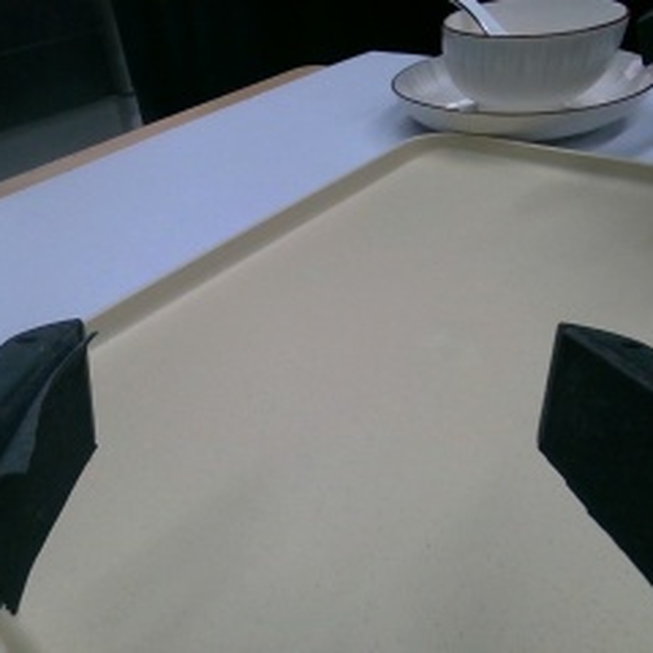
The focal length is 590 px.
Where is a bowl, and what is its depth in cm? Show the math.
Location: (521, 72)
Edge pixels: (442, 55), (613, 55)
Span in pixels = 613 - 442 = 171 px
Real span ~ 10.7 cm
Distance from the camera = focal length * real span / span in pixels = 590 * 10.7 / 171 = 36.9 cm
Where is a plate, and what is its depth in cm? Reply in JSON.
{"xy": [599, 104], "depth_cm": 36.8}
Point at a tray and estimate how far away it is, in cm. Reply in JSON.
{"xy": [319, 507], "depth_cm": 19.1}
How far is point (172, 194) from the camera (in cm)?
41.8
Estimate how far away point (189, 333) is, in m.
0.276
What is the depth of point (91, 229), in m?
0.384
